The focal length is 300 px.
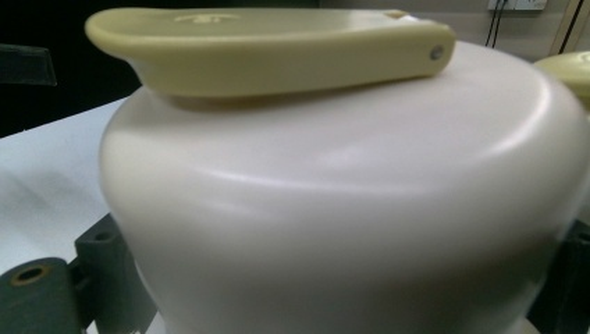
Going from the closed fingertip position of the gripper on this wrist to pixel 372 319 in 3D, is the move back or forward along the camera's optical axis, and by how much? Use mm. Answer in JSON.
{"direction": "back", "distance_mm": 61}

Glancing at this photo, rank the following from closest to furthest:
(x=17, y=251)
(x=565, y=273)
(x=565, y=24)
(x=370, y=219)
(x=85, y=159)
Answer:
(x=370, y=219)
(x=565, y=273)
(x=17, y=251)
(x=85, y=159)
(x=565, y=24)

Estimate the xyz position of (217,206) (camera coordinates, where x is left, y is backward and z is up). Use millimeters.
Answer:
(12, -48, -6)

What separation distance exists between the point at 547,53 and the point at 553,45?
0.030 m

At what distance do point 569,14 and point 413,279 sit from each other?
4.673 feet

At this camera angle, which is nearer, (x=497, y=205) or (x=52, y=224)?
(x=497, y=205)

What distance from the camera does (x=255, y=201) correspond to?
0.155 feet

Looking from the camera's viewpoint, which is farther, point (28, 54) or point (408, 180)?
point (28, 54)

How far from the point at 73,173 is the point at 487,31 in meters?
1.377

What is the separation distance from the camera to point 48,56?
0.625 ft

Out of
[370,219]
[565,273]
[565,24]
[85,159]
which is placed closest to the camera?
[370,219]

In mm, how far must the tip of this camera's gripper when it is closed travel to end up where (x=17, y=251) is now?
199

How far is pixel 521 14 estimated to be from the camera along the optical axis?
107.1 cm

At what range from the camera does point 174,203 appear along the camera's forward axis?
5.1 centimetres

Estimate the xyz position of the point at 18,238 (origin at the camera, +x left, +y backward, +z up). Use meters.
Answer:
(0.179, -0.195, -0.047)

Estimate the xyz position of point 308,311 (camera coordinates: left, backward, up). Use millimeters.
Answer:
(-2, -51, -25)

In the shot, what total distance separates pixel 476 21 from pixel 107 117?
1297 mm

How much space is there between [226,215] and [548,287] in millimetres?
77

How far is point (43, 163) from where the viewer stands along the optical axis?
273mm

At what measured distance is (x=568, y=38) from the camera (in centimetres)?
104.4

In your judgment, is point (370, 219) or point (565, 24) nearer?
point (370, 219)

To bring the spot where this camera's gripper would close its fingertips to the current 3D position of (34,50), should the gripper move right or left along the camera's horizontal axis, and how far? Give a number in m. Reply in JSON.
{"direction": "left", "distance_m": 0.171}

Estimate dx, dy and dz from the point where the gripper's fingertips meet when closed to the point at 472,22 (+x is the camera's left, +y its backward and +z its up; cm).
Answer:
(-67.0, -103.3, 55.5)

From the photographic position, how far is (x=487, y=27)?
1.131 m

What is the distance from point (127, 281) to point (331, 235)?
0.159ft

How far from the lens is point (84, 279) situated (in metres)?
0.062

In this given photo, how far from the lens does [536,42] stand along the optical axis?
1.092 metres
